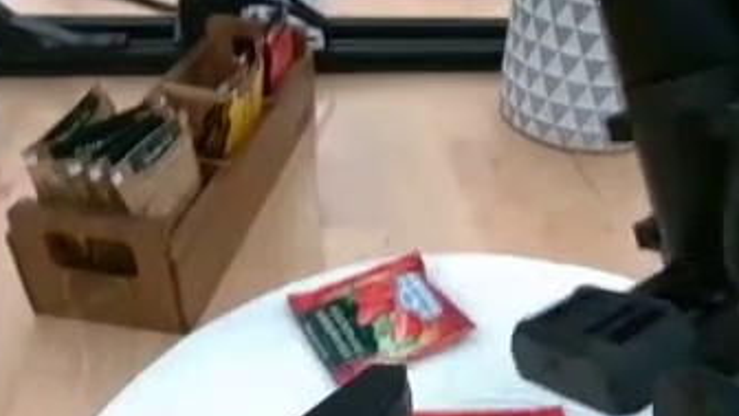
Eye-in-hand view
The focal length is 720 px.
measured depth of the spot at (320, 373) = 33.0 cm
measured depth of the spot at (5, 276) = 38.6 cm
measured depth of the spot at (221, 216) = 38.1 cm
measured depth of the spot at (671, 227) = 23.1 cm
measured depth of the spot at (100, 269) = 33.9 cm
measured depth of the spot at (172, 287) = 33.8 cm
